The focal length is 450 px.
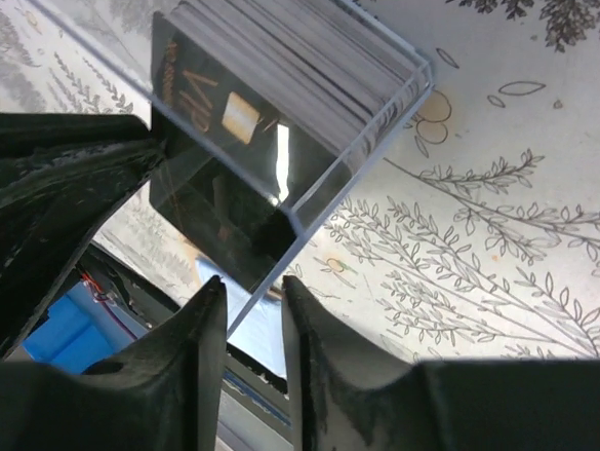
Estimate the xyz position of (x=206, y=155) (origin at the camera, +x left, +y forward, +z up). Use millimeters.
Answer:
(26, 123, 20)

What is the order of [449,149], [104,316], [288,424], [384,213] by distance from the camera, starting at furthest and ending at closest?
[104,316]
[288,424]
[384,213]
[449,149]

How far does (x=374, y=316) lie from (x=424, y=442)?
178 millimetres

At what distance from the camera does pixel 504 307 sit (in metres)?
0.156

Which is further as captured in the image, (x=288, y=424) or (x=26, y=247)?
(x=288, y=424)

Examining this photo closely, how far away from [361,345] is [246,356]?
30.6 cm

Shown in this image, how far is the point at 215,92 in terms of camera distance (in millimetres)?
101

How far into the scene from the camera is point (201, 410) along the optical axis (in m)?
0.083

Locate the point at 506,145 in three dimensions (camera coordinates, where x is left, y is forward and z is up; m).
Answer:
(-0.052, 0.118, 0.020)

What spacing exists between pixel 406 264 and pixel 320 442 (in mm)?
115

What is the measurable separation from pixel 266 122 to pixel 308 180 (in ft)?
0.054

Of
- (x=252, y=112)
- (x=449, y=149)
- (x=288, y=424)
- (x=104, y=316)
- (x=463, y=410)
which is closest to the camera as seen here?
(x=463, y=410)

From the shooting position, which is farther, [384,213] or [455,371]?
[384,213]

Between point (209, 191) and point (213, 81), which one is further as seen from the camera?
point (209, 191)

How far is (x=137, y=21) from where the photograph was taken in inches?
6.62

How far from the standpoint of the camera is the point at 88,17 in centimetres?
18.6

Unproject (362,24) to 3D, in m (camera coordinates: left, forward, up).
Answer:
(-0.016, 0.117, 0.052)

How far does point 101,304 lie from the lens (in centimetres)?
64.1

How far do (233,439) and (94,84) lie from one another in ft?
1.917

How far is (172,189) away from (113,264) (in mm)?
342

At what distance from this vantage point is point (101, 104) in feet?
0.758

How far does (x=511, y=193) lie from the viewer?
0.414 feet

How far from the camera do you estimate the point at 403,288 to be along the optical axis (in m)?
0.182
